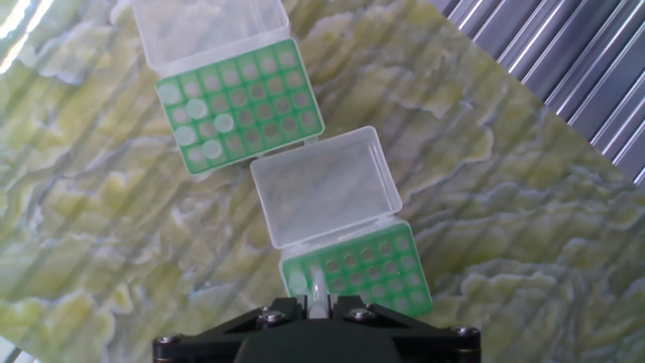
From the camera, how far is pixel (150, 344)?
Maybe 21.2 in.
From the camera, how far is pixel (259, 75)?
Maybe 15.1 in.
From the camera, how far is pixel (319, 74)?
Maybe 20.6 in.
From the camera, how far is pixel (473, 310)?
Maybe 22.4 in.
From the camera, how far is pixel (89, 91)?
Maybe 19.7 in.
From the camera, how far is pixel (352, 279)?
Maybe 16.2 in.
